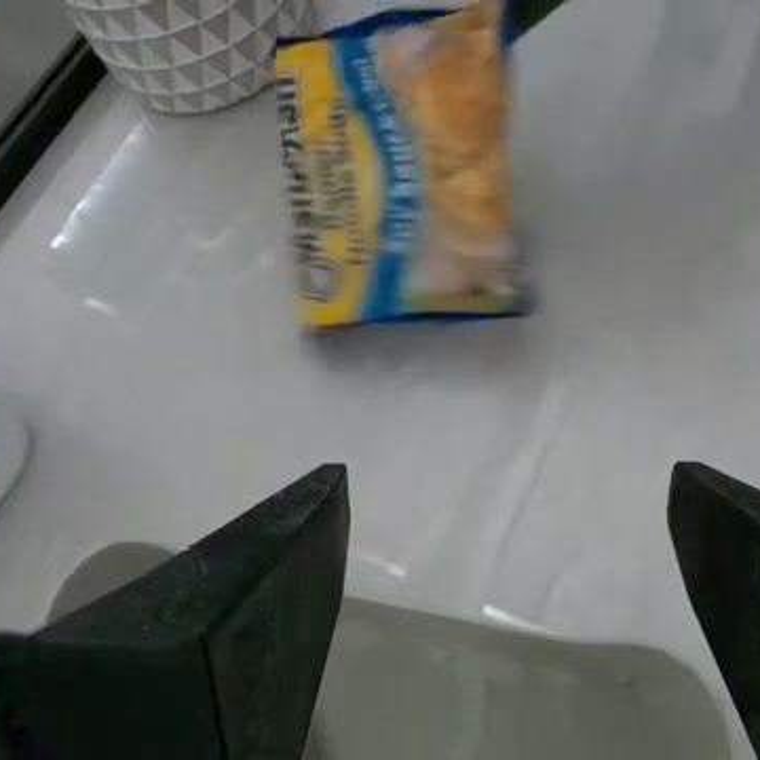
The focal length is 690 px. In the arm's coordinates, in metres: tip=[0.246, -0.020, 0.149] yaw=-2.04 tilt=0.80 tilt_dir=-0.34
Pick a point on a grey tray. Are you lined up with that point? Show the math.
Grey tray: pixel (467, 655)
Spot straight below the gripper: (536, 622)
Gap right in the image ≈ -0.026 m
Gap up in the image ≈ -0.011 m
Image right, in the arm's axes = (cos(yaw), sin(yaw)) = (cos(-2.04), sin(-2.04)) = (-0.452, -0.892)
Image up, in the arm's axes = (-sin(yaw), cos(yaw)) = (0.892, -0.452)
Move = gap right × image right + gap up × image up = -0.026 × (-0.452, -0.892) + (-0.011) × (0.892, -0.452) = (0.002, 0.028) m
New position = tip + move = (0.246, -0.020) + (0.002, 0.028) = (0.248, 0.008) m
Length of the move = √(0.002² + 0.028²) = 0.028 m
Lined up (within 0.02 m)? 0.028 ≥ 0.02, so no
